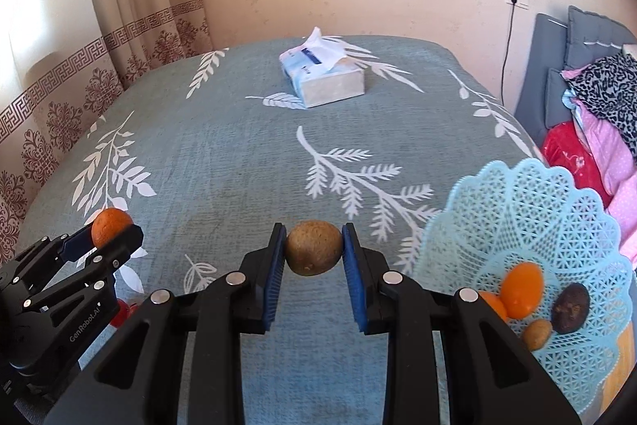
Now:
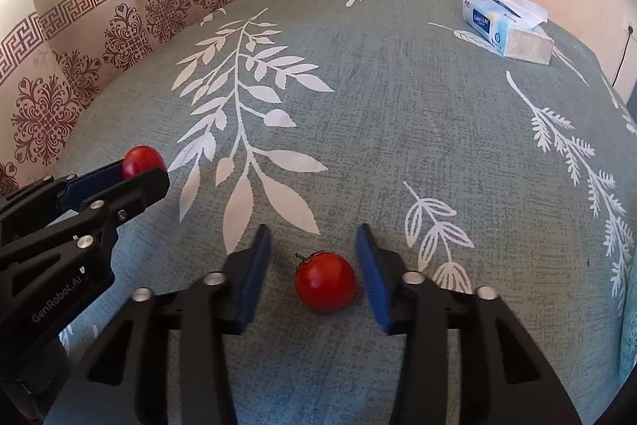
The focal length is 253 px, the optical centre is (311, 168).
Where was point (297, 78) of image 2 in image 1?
[138, 187]
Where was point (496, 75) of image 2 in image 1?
[286, 135]
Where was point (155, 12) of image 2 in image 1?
[55, 125]
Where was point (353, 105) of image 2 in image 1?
[165, 203]
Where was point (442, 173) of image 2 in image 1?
[210, 243]
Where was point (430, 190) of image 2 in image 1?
[201, 257]
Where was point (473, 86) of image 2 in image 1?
[257, 157]
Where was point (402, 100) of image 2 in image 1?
[196, 191]
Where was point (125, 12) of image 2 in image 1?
[32, 136]
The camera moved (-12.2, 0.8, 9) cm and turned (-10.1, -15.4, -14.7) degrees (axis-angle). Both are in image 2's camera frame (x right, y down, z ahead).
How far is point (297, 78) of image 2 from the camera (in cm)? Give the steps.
In image 1: (138, 187)
Lens distortion: too large to triangulate
Estimated depth ≈ 21.6 cm
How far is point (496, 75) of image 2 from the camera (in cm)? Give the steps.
In image 1: (286, 135)
Lens distortion: too large to triangulate
Estimated depth ≈ 19.2 cm
